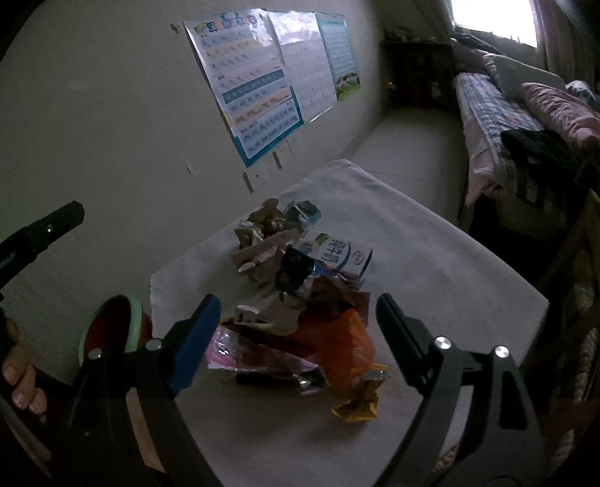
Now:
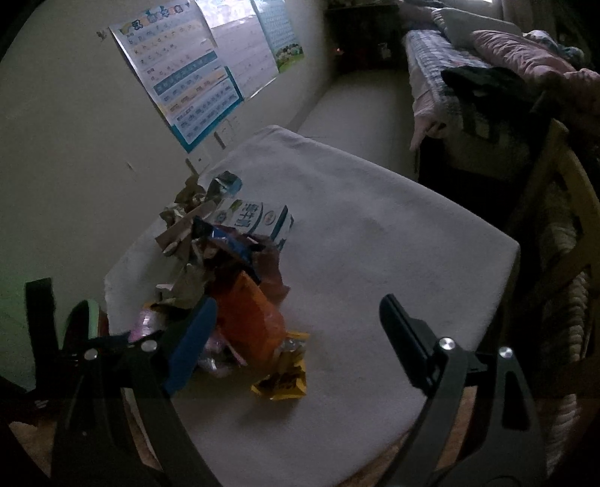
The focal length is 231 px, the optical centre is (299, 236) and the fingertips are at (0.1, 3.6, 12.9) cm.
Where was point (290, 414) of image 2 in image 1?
[358, 433]
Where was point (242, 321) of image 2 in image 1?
[333, 350]
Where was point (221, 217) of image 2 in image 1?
[307, 247]
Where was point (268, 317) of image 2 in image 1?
[356, 349]
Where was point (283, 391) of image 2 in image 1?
[358, 414]
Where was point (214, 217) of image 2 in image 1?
[298, 246]
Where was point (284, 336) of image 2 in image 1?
[366, 366]
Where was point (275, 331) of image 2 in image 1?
[360, 362]
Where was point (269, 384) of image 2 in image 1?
[347, 408]
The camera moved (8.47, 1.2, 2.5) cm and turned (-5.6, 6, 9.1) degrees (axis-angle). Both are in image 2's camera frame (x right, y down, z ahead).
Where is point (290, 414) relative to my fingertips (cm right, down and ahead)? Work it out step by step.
Match in image 1: (358, 433)
Lens distortion: too large to triangulate
Depth ≈ 17.4 cm
Right of the camera ≈ -0.9 cm
Down from the camera ≈ 17.3 cm
Offset = (right, down, depth) − fingertips = (-0.9, 17.3, 17.4) − (0.1, 3.6, 12.9) = (-1.0, 13.7, 4.5) cm
If I closed now, would that point be between the fingertips? no
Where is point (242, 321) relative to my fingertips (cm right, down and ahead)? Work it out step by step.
Match in image 1: (333, 350)
Lens distortion: too large to triangulate
Depth ≈ 19.9 cm
Right of the camera ≈ -5.3 cm
Down from the camera ≈ 7.9 cm
Offset = (right, down, depth) − fingertips = (-5.3, 7.9, 19.9) − (0.1, 3.6, 12.9) = (-5.4, 4.3, 7.0) cm
If I closed now, would that point be between the fingertips? no
